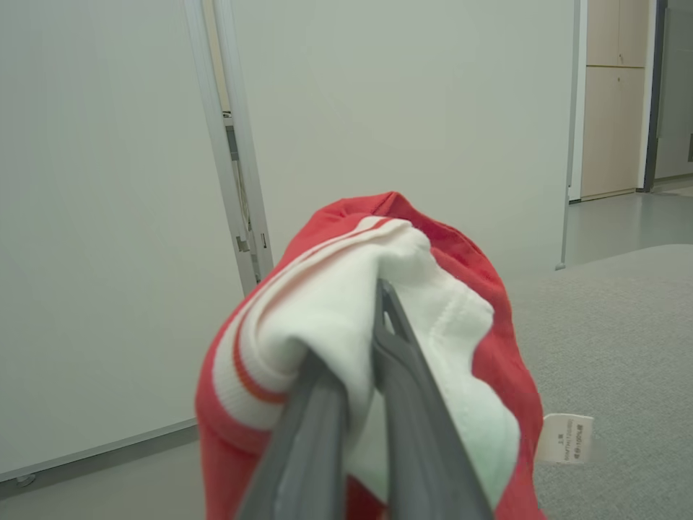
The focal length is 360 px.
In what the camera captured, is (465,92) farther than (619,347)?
Yes

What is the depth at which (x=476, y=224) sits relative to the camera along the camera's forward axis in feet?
3.403

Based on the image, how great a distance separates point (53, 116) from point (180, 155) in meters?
0.228

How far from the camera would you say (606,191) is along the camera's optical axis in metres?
3.275

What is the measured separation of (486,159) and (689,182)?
4157 mm

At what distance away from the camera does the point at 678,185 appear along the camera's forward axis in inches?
135.10

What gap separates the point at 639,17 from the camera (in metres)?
2.899

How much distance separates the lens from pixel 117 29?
65.4 centimetres

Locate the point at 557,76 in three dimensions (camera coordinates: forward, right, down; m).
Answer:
(1.012, 0.620, -0.540)

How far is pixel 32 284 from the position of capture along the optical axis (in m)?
0.705

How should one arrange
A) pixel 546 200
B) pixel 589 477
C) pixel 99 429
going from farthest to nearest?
pixel 546 200 → pixel 99 429 → pixel 589 477

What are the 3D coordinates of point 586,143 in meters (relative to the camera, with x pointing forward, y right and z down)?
(2.923, 2.031, -0.987)

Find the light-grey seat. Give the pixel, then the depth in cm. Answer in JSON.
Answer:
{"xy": [670, 339], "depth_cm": 46.6}

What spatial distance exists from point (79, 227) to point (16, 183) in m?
0.128

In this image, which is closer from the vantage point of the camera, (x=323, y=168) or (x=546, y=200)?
(x=323, y=168)

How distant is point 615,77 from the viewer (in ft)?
9.752

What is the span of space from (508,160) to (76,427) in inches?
51.37

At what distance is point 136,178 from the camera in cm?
72.7
